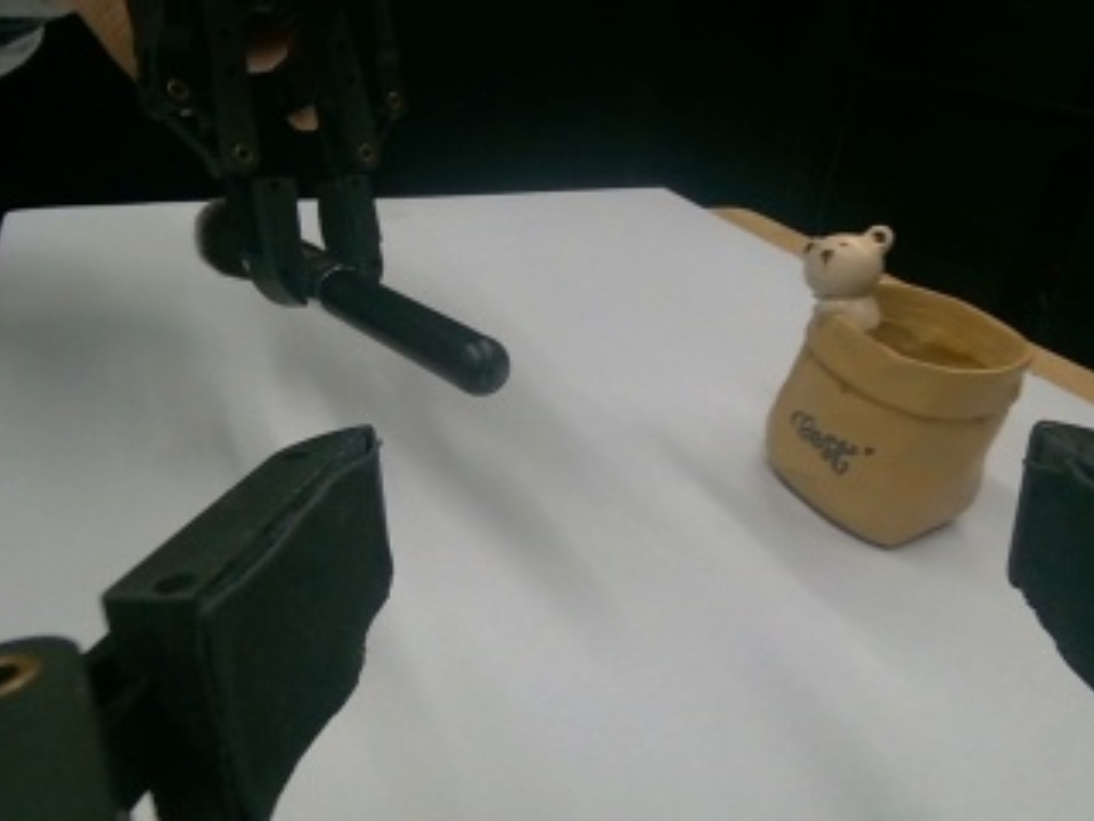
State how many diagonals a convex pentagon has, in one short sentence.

A convex pentagon has five diagonals.

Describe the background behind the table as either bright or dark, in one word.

Dark

Need to know the nearer one: the pot at (897, 425) or the brush at (415, 336).

the brush

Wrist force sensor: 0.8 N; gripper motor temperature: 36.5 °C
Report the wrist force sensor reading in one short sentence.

The wrist force sensor reads 0.8 N.

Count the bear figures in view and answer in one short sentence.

There is one bear figure in view.

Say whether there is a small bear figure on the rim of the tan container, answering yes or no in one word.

Yes

Tell me if the pot at (897, 425) would slide into a 0.04 m opening without touching the sides.

no

